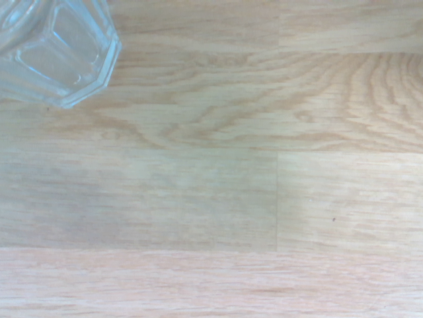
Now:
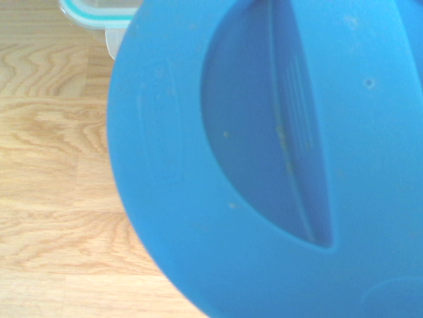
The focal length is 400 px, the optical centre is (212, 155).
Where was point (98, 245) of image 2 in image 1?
[325, 106]
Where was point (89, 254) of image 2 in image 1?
[311, 120]
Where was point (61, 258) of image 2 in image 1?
[268, 126]
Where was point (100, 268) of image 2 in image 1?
[331, 142]
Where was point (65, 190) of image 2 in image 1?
[264, 19]
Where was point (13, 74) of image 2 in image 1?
out of view
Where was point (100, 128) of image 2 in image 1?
out of view
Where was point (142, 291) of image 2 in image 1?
[401, 178]
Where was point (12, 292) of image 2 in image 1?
[196, 178]
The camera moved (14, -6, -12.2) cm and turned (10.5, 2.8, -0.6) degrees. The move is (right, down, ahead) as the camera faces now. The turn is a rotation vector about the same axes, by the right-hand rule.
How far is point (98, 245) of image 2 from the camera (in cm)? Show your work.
In image 1: (325, 106)
Lens distortion: small
Without the rotation = (325, 106) rotated by (-10.5, -2.8, 0.6) degrees = (304, 181)
Shift in x = 304 - 98 = 206 px
Pixels from centre = 304 - 212 = 92 px
Depth = (focal length * move right - pixels from centre * move ahead) / shift = (400 * 14 - 92 * (-12.2)) / 206 = (5600 - (-1122.4)) / 206 = 6722.4 / 206 = 32.6 cm
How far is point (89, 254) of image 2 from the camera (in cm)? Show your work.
In image 1: (311, 120)
Lens distortion: small
Without the rotation = (311, 120) rotated by (-10.5, -2.8, 0.6) degrees = (291, 194)
Shift in x = 291 - 89 = 202 px
Pixels from centre = 291 - 212 = 79 px
Depth = (focal length * move right - pixels from centre * move ahead) / shift = (400 * 14 - 79 * (-12.2)) / 202 = (5600 - (-963.8)) / 202 = 6563.8 / 202 = 32.5 cm
